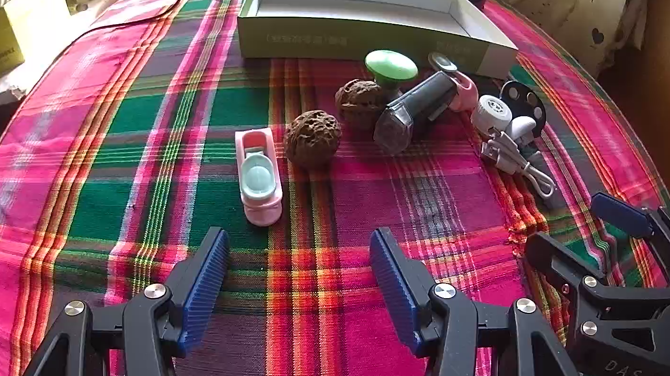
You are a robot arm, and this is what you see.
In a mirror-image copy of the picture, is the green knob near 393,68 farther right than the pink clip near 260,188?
no
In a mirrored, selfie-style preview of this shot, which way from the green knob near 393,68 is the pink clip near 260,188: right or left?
right
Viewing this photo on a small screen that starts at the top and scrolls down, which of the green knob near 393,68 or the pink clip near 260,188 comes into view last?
the pink clip
